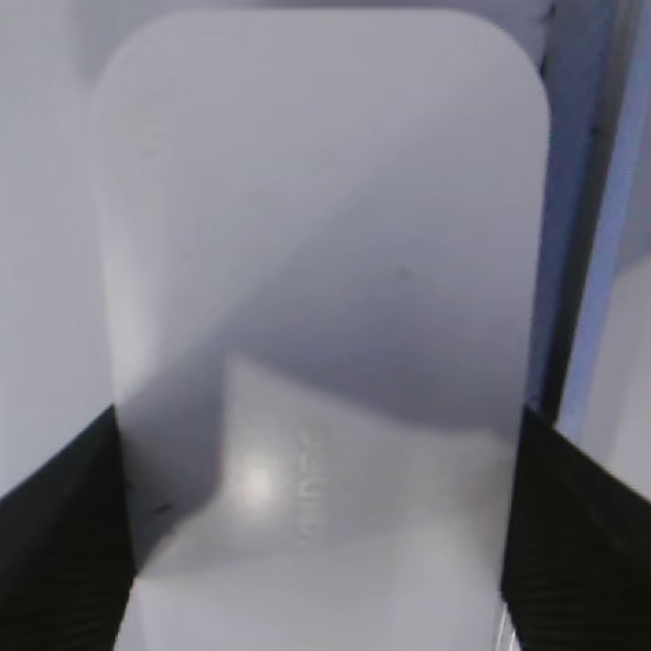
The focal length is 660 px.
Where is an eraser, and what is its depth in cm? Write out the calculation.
Location: (318, 273)
Edges: (109, 328), (529, 328)
Size in the image = 529 − 109 = 420 px
True size ≈ 6.2 cm
Depth = focal length × true size ÷ size in the image = 660 × 6.2 ÷ 420 = 9.7 cm
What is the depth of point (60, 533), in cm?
7.9
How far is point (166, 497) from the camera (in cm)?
10.8
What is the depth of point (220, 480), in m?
0.11
